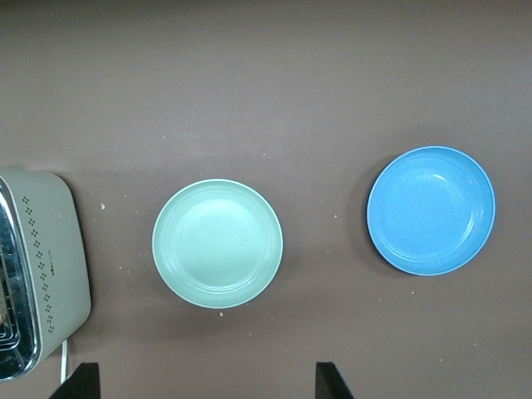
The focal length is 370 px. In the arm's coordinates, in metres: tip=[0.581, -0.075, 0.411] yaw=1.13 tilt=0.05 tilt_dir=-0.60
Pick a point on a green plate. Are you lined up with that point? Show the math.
Green plate: at (217, 231)
Going straight down, the gripper lands at: (227, 235)
Offset right in the picture ≈ -0.016 m
Offset up in the picture ≈ 0.007 m
Picture right, in the arm's axes = (cos(yaw), sin(yaw)) = (cos(1.13), sin(1.13)) = (0.427, 0.904)
Picture up, in the arm's axes = (-sin(yaw), cos(yaw)) = (-0.904, 0.427)
Move = offset right * picture right + offset up * picture up = -0.016 * (0.427, 0.904) + 0.007 * (-0.904, 0.427) = (-0.013, -0.011) m
Goal = tip + move = (0.581, -0.075) + (-0.013, -0.011) = (0.568, -0.086) m
Distance to move = sqrt((-0.013)^2 + (-0.011)^2) = 0.017 m
Lined up (within 0.02 m)? 0.017 < 0.02, so yes
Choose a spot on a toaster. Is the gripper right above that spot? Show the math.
Toaster: at (26, 208)
Going straight down, the gripper lands at: (227, 235)
Offset right in the picture ≈ -0.232 m
Offset up in the picture ≈ 0.058 m
Picture right, in the arm's axes = (cos(yaw), sin(yaw)) = (cos(1.13), sin(1.13)) = (0.427, 0.904)
Picture up, in the arm's axes = (-sin(yaw), cos(yaw)) = (-0.904, 0.427)
Move = offset right * picture right + offset up * picture up = -0.232 * (0.427, 0.904) + 0.058 * (-0.904, 0.427) = (-0.151, -0.185) m
Goal = tip + move = (0.581, -0.075) + (-0.151, -0.185) = (0.430, -0.260) m
Distance to move = sqrt((-0.151)^2 + (-0.185)^2) = 0.239 m
Lined up (within 0.02 m)? 0.239 >= 0.02, so no
